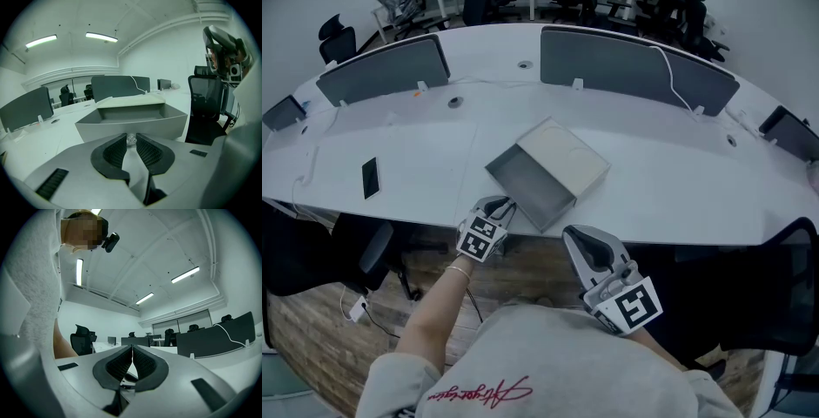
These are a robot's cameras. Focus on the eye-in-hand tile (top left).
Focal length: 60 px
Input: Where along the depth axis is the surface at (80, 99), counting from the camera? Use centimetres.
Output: Its depth is about 222.1 cm.
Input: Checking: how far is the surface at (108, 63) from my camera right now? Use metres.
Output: 2.983 m or so.
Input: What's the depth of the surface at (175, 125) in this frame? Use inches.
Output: That's 4.1 in.
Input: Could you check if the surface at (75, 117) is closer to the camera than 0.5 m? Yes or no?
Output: Yes
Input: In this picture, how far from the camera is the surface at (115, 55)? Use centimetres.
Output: Roughly 311.2 cm.
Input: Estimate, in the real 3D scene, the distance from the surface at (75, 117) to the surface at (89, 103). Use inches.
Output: The distance is about 17.5 in.
